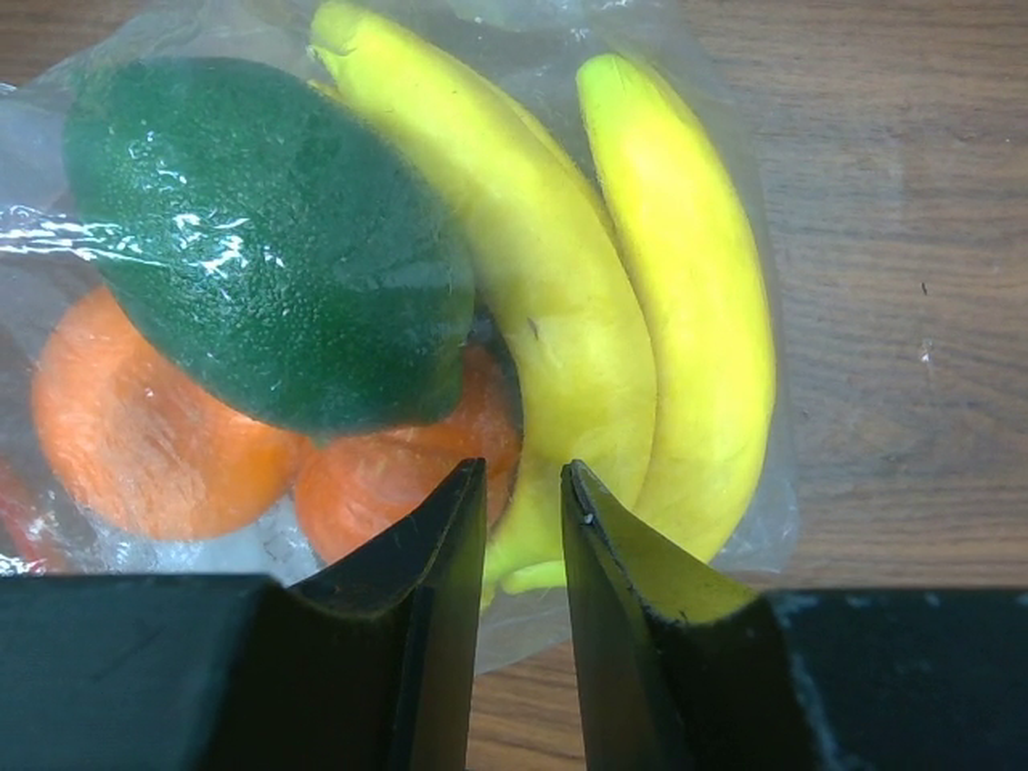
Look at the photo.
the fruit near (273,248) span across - 5 cm.
